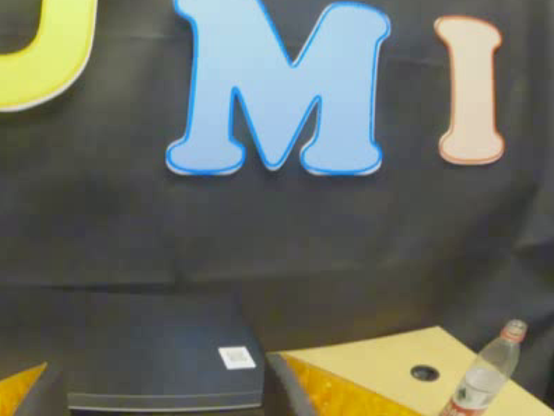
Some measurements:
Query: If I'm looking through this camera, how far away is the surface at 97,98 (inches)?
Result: About 22.1 in from the camera.
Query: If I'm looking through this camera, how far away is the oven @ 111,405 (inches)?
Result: About 13.2 in from the camera.
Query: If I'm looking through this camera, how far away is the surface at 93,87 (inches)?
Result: About 21.8 in from the camera.
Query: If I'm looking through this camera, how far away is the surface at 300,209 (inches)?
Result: About 28.4 in from the camera.
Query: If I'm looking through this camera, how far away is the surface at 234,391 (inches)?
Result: About 15.3 in from the camera.
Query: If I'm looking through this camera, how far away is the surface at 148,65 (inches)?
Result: About 22.7 in from the camera.
